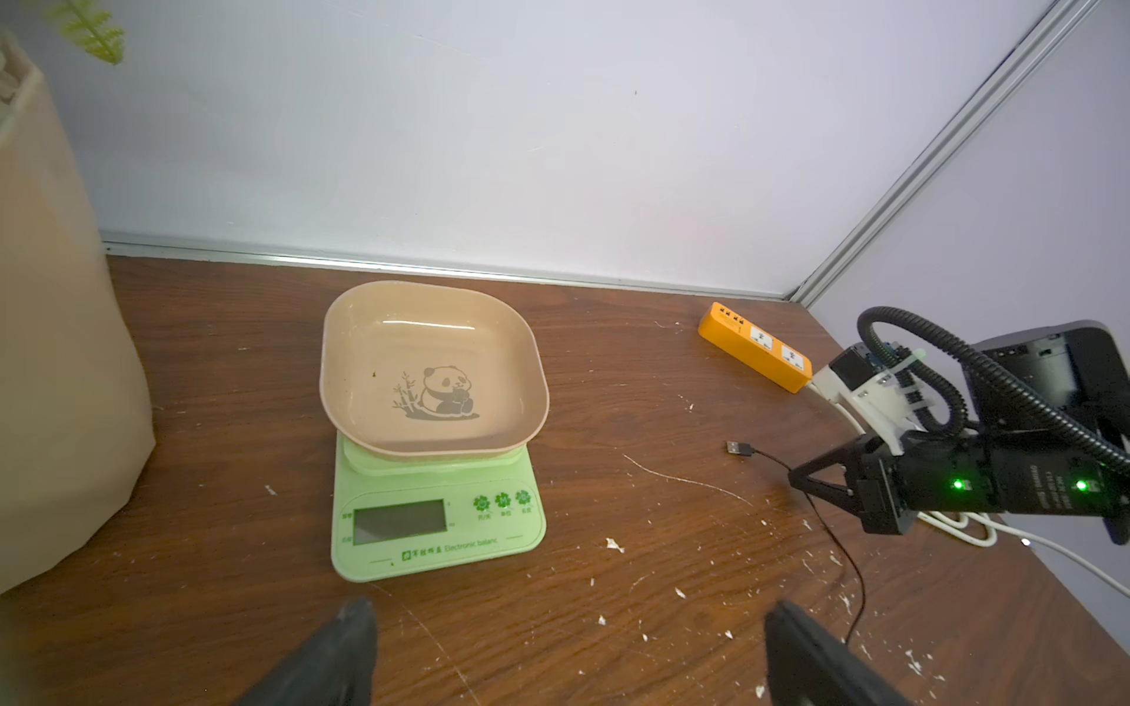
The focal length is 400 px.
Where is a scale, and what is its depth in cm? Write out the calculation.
Position in the image: (436, 530)
Edge pixels: (334, 506), (544, 516)
Apparent size = √((544 - 334)² + (516 - 506)²) = 210 px
Real size ≈ 13.2 cm
Depth = focal length × real size / apparent size = 400 × 13.2 / 210 = 25.1 cm
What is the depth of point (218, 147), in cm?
31.9
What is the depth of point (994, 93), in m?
0.55
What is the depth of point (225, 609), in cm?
20.8
